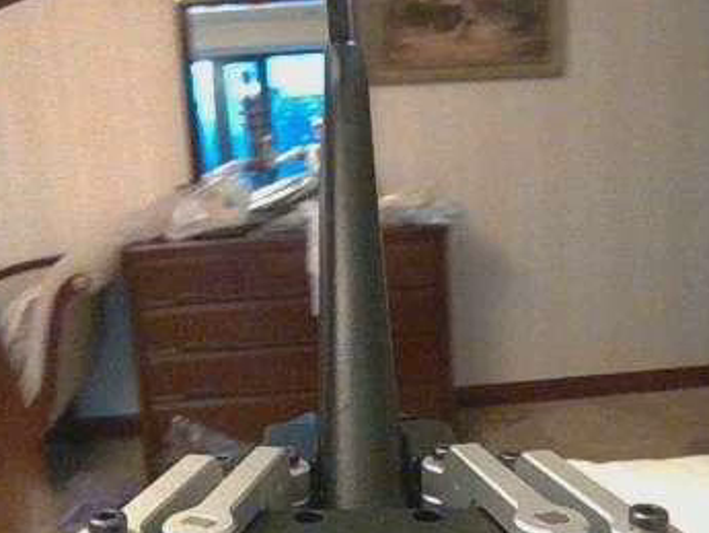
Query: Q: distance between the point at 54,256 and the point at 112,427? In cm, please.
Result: 77 cm
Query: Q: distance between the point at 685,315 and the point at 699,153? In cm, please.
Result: 71 cm
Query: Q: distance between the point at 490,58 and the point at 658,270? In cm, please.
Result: 119 cm
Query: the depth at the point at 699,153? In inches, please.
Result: 139 in
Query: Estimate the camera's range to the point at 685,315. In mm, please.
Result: 3658 mm
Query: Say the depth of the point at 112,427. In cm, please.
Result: 342 cm
